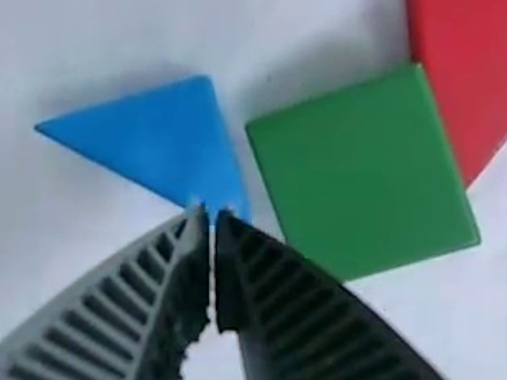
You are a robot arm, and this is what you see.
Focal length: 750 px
Going left to right through the image, is the light blue triangle the first of the green square and the light blue triangle you would count? Answer in JSON.
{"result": "yes"}
Stitching this image onto the right end of a panorama, would the light blue triangle sit nearer the stitch line than the far edge? Answer in JSON.
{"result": "yes"}
